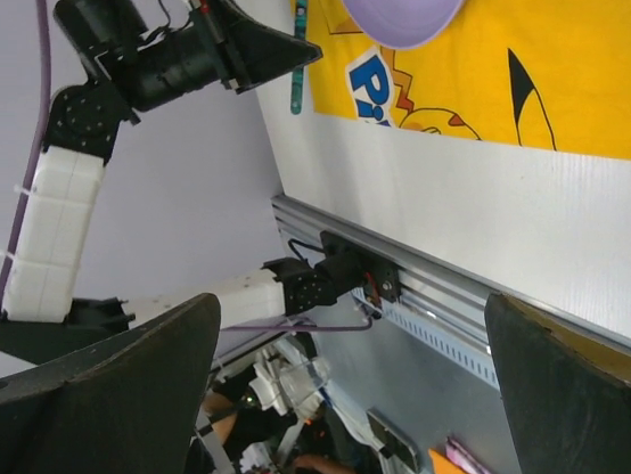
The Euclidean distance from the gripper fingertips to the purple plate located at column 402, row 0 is 13.9in.
